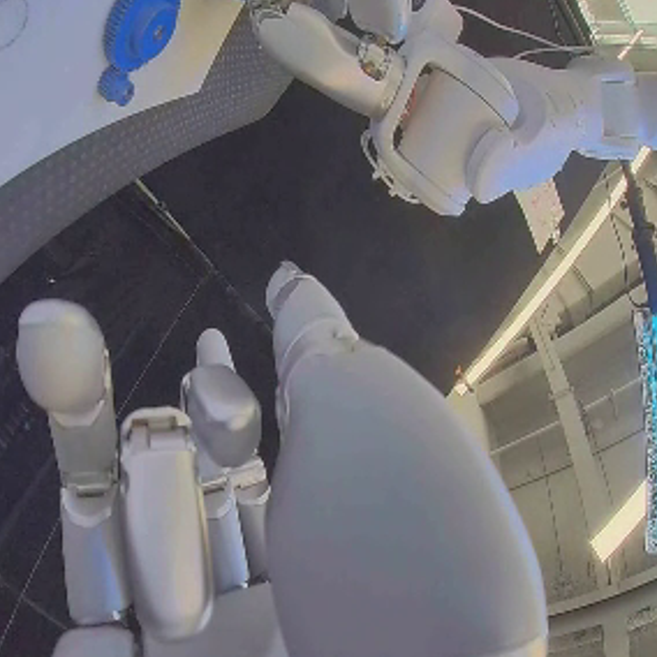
The spot at pixel (82, 98) — depth in millimetres?
Answer:
156
What's the as-the-crow-flies distance from the spot at pixel (512, 325) to the spot at pixel (313, 207) in millimetres?
Answer:
2002
Is the spot at pixel (91, 267) or is the spot at pixel (512, 325) the farther one from the camera?
Answer:
spot at pixel (512, 325)
how far away is the spot at pixel (42, 285) from the camera in this shot
I need it in millimetres.
Answer:
513
Which sits in front relative to the camera, the spot at pixel (313, 207) or the spot at pixel (100, 285)?
Answer:
spot at pixel (100, 285)
